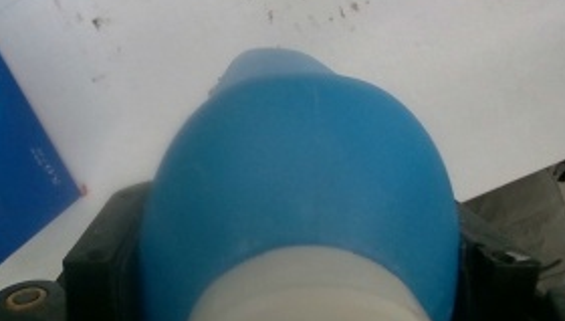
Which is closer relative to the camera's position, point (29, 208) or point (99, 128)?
point (29, 208)

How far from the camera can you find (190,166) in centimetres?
7.9

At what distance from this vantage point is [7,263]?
362 mm

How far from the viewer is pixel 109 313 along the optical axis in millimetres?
70

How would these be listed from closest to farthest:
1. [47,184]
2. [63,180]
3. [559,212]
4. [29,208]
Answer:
[29,208] → [47,184] → [63,180] → [559,212]

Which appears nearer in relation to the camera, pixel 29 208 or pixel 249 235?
pixel 249 235

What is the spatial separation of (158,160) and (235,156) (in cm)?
29.5

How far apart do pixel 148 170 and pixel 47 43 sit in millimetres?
125

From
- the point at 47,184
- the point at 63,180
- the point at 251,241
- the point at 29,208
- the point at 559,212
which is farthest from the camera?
the point at 559,212

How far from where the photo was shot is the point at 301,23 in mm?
342

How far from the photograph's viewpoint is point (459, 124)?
374 mm

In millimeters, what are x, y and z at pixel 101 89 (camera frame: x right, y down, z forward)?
(-144, -56, 337)

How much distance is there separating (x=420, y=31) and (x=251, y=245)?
32.4 centimetres

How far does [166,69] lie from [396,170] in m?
0.291

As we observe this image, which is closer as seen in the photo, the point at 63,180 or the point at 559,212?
the point at 63,180

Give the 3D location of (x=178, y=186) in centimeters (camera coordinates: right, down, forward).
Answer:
(-1.9, 0.5, 7.9)

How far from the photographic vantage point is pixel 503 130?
1.241 feet

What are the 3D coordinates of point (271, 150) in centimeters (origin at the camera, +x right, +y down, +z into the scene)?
(-0.2, -0.2, 7.6)

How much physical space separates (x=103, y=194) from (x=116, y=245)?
0.307m

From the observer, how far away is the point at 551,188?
0.529 m

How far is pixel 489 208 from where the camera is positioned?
19.43 inches

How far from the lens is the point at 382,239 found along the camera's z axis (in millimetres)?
74

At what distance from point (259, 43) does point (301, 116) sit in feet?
0.905
